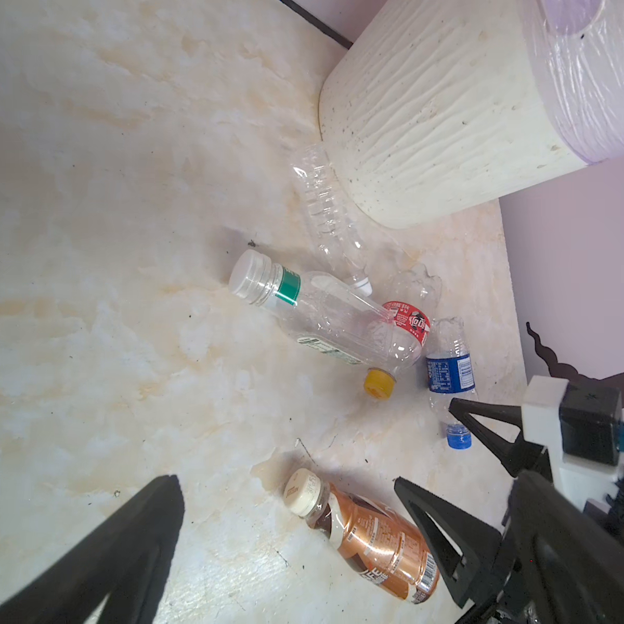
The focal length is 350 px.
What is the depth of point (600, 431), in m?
0.188
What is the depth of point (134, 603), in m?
0.078
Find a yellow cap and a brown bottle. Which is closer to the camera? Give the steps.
Yellow cap: at (377, 384), depth ≈ 35.5 cm
Brown bottle: at (381, 544), depth ≈ 30.3 cm
Depths: 30.3 < 35.5
Closer to the camera: brown bottle
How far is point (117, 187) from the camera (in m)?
0.266
